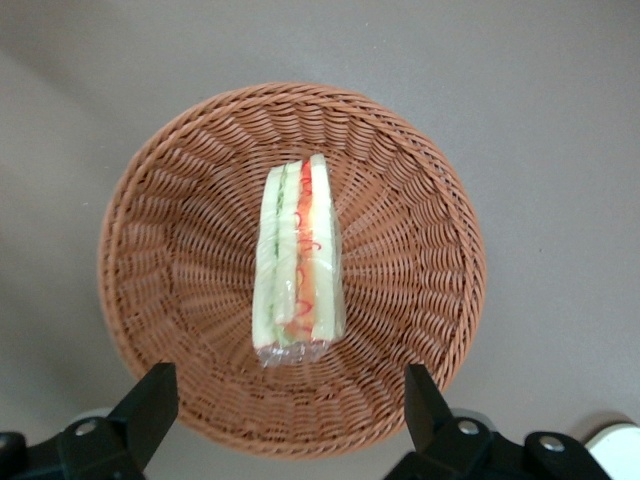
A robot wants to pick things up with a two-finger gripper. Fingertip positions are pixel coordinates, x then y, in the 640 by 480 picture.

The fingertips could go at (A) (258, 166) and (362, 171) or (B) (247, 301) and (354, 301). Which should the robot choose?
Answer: B

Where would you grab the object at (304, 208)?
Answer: [[240, 294], [354, 274]]

